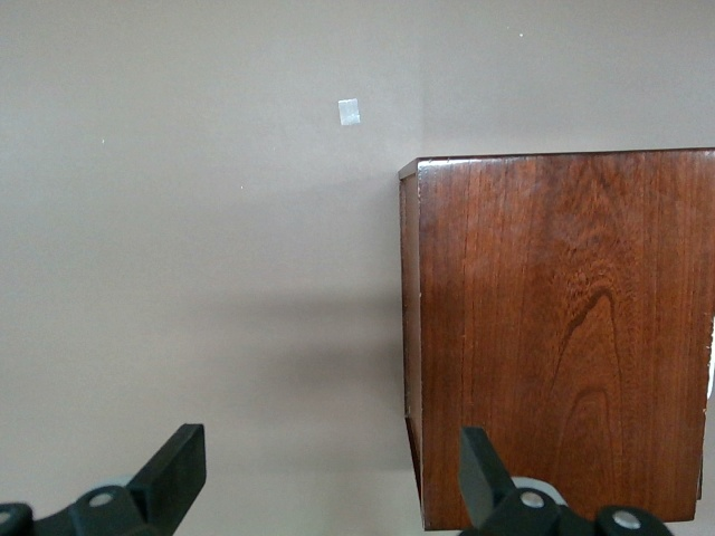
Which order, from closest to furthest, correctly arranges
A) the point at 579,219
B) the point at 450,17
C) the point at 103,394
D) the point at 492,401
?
the point at 579,219 → the point at 492,401 → the point at 450,17 → the point at 103,394

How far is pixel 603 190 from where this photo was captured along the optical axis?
13.72 inches

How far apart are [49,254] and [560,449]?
0.646 m

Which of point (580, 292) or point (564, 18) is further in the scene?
point (564, 18)

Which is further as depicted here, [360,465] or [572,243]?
[360,465]

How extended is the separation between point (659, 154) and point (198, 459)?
1.275ft

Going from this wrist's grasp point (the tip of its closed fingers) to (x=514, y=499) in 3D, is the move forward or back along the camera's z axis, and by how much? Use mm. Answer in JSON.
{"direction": "back", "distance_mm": 56}

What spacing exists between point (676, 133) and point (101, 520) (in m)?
0.678

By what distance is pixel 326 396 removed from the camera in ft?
1.978

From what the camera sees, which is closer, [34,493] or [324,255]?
[324,255]

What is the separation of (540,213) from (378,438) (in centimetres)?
40.5

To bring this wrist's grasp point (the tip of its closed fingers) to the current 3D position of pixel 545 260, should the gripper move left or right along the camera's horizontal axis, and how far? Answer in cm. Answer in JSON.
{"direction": "right", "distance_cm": 16.4}

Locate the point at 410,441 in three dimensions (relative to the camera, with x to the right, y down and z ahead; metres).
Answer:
(0.062, 0.210, 0.538)

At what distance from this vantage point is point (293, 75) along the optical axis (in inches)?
20.81

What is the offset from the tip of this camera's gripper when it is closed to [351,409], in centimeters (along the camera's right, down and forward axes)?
(-0.3, 12.9, 44.2)

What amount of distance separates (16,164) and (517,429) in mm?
663

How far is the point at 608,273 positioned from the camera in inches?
14.20

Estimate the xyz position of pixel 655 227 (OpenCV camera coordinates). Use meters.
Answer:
(0.243, -0.038, 0.354)

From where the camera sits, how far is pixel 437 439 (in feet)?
1.266

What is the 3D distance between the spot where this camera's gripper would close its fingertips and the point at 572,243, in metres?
0.280

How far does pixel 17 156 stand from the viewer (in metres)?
0.545

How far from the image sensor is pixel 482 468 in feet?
0.392

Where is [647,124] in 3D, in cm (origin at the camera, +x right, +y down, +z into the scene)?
(36.0, -18.7, 53.9)

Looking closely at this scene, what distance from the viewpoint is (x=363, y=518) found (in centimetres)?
63.7

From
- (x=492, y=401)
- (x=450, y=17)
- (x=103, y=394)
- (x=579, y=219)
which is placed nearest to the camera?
(x=579, y=219)

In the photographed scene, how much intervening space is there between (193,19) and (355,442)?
589mm

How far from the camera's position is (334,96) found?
1.749ft
